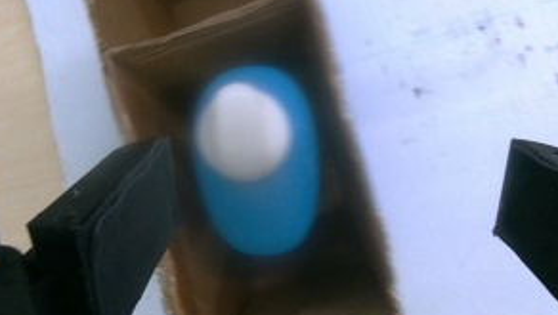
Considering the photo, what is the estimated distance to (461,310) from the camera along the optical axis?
31.9 centimetres

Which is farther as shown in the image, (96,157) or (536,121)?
(96,157)

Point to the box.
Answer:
(350, 231)

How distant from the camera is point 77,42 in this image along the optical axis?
1.221 ft

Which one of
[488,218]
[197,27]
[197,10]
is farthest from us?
[197,10]

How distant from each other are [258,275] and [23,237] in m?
0.223

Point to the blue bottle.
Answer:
[260, 167]

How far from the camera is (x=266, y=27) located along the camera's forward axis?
0.200m

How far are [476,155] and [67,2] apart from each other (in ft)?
1.236

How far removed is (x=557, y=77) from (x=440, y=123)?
10.2cm

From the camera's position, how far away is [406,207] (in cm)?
32.7

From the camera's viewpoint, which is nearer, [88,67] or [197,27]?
[197,27]

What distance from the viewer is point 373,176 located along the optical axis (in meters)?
0.330

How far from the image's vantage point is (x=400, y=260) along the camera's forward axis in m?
0.325

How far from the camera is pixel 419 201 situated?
326 mm

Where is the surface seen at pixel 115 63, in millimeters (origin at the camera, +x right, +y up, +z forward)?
(-73, 42, 187)

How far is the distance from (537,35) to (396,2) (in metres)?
0.118

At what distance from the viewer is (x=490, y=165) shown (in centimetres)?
32.3

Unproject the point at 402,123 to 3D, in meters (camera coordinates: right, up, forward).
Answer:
(0.100, 0.028, 0.331)
